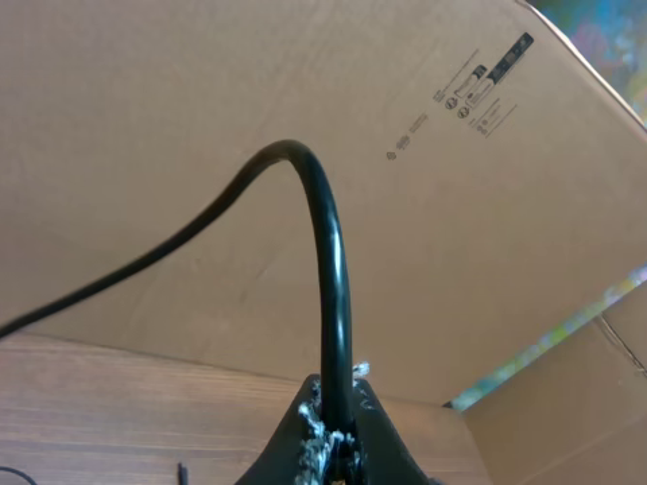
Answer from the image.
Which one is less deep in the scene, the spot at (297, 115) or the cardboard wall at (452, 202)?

The spot at (297, 115)

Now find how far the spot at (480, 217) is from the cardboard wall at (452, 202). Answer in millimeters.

Approx. 66mm

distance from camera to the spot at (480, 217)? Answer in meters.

Approx. 0.704m

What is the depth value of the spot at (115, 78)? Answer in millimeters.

Approx. 477mm

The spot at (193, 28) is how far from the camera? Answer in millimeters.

Approx. 457mm

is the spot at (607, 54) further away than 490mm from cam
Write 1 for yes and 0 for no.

1

